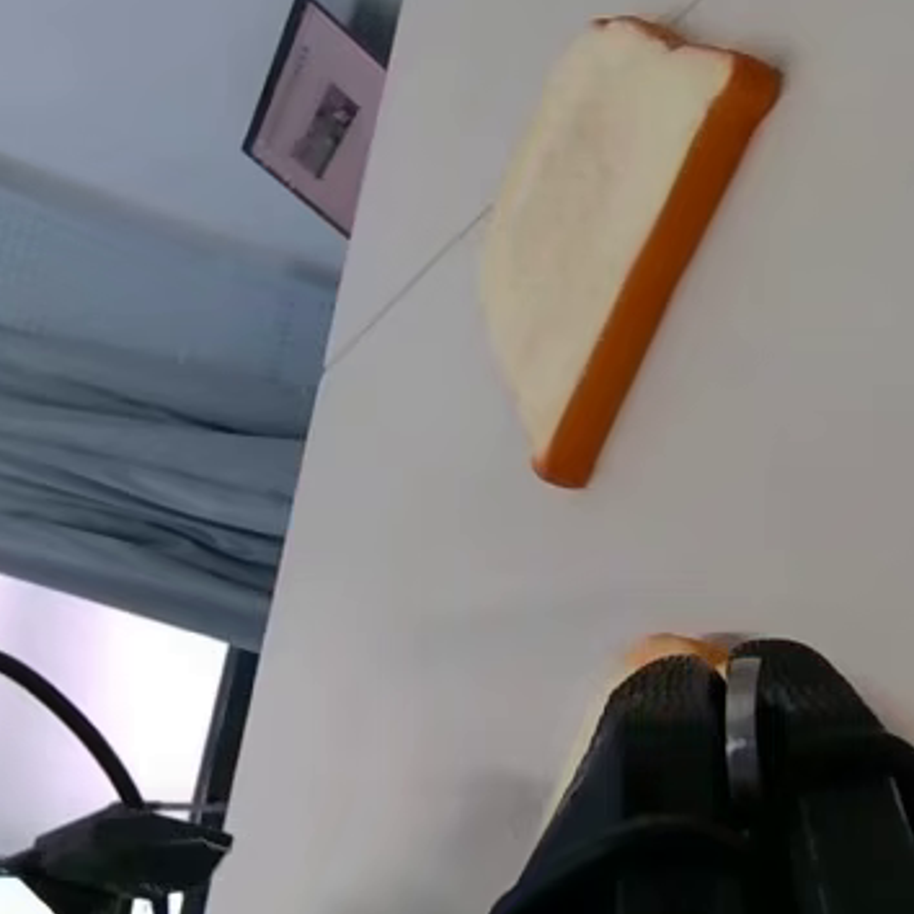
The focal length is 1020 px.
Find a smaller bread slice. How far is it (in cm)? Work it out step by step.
Position in the image: (644, 125)
Endpoints: (512, 393), (686, 41)
Span in the image = √((686 - 512)² + (393 - 41)²) = 393 px
Physical span ≈ 10.0 cm
Distance = focal length × physical span / span in the image = 1020 × 10.0 / 393 = 26.0 cm
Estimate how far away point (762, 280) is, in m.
0.21
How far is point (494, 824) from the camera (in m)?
0.27
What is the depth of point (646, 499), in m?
0.23
